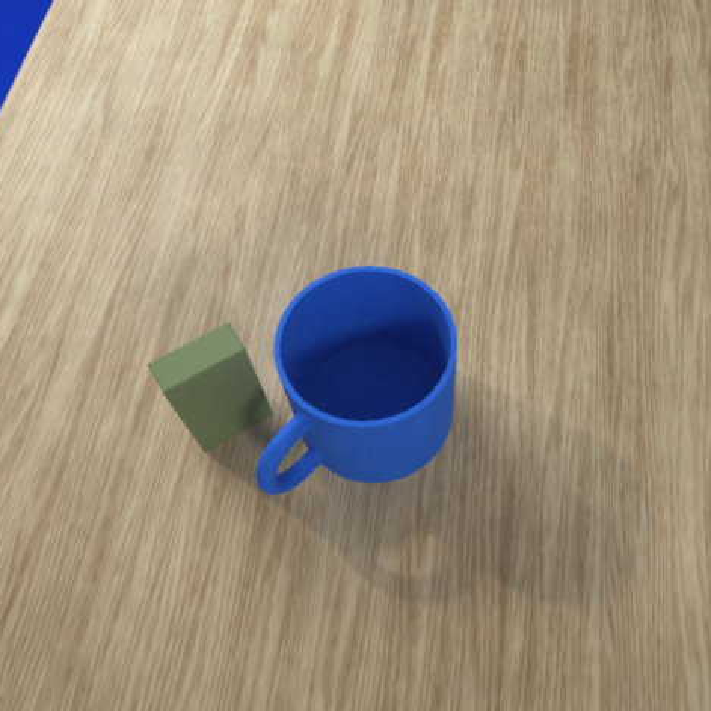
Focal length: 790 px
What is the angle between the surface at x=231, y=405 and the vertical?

~0 degrees

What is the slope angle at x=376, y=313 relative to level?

~90 degrees

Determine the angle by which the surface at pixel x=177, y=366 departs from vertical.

~90 degrees

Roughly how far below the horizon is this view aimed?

~62 degrees

